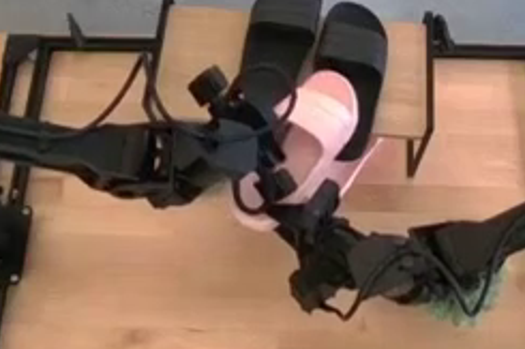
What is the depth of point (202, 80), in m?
0.817
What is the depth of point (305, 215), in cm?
75.6
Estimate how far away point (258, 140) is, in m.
0.776
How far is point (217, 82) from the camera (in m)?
0.815
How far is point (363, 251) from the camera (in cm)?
71.4
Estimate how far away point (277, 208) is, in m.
0.854
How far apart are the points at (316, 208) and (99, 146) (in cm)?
24.2
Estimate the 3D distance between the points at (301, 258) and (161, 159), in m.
0.226
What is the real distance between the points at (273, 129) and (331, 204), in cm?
10.7
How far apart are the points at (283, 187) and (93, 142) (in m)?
0.234
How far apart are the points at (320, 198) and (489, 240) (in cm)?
18.9
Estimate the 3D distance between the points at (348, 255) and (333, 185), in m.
0.087
